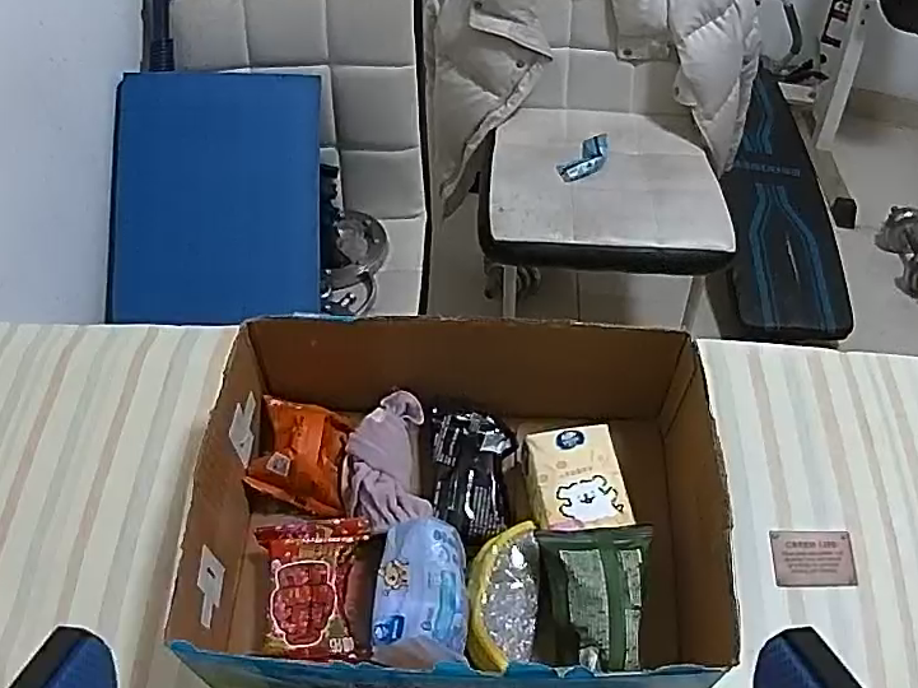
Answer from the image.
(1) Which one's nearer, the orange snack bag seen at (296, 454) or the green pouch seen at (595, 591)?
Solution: The green pouch.
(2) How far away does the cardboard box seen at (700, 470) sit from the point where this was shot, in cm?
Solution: 51.5 centimetres.
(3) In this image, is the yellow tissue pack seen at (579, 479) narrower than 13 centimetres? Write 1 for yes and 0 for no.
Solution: 1
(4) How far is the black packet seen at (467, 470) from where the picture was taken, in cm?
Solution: 58.5 centimetres.
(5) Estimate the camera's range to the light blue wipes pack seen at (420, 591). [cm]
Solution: 49.8 centimetres.
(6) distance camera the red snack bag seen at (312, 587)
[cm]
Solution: 51.5 centimetres.
